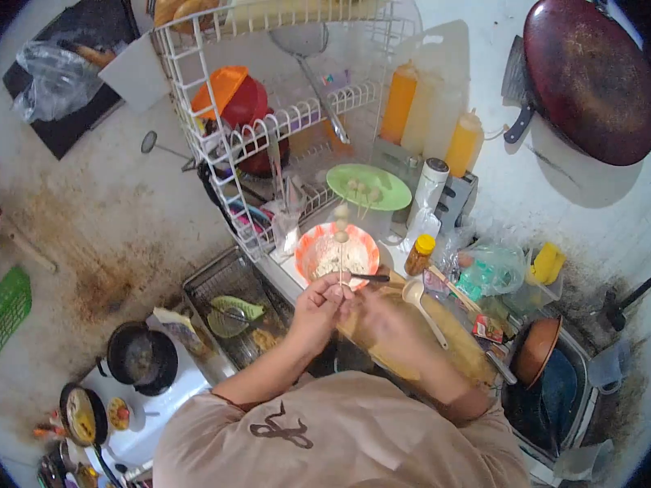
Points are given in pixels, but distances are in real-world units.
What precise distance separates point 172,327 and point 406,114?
0.839 m

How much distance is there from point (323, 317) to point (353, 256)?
0.314 m

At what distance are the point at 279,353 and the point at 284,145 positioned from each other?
541 millimetres

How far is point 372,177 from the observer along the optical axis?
1.972ft

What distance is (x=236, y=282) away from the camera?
2.785 ft

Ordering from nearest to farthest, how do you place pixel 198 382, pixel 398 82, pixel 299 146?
1. pixel 398 82
2. pixel 198 382
3. pixel 299 146

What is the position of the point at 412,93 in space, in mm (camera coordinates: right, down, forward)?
(208, -359, 493)

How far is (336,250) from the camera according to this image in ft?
2.057

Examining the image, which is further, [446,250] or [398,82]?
[446,250]

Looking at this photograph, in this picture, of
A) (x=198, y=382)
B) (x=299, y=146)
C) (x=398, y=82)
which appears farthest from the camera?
(x=299, y=146)

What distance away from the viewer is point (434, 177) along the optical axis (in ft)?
1.693

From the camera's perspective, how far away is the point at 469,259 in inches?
22.44

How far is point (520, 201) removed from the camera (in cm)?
49.3

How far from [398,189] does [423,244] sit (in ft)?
0.489

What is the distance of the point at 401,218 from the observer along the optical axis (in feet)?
2.379

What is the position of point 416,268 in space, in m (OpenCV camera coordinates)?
(0.217, 0.057, 0.567)

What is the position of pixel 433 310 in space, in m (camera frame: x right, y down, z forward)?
(0.251, 0.152, 0.528)

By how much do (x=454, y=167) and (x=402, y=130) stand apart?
0.543 ft

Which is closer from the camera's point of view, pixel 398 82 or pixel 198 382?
pixel 398 82

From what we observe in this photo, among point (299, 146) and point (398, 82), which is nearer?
point (398, 82)

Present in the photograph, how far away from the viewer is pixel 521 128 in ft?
1.204

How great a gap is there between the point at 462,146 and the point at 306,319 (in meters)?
0.524

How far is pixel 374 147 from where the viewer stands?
0.685 m
